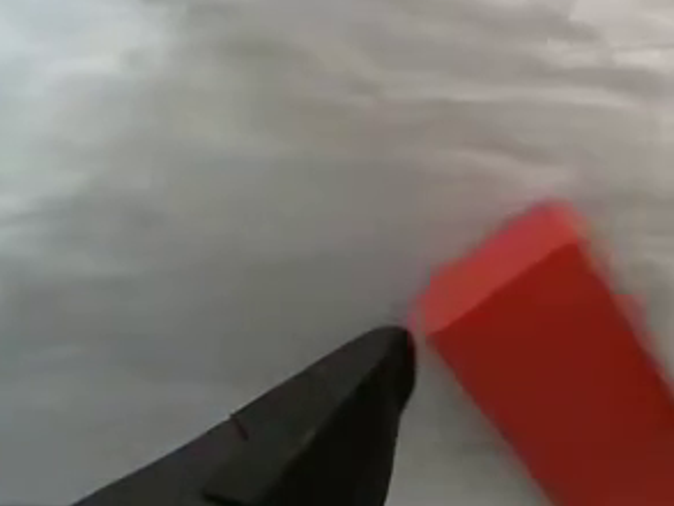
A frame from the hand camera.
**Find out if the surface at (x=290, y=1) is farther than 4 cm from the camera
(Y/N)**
Y.

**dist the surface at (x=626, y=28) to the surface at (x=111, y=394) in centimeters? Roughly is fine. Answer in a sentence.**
A straight line from the surface at (x=626, y=28) to the surface at (x=111, y=394) would be 8 cm long.

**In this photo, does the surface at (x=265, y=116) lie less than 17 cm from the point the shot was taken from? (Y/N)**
Y.

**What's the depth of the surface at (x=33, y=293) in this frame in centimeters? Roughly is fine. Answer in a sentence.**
The camera is separated from the surface at (x=33, y=293) by 10 cm.

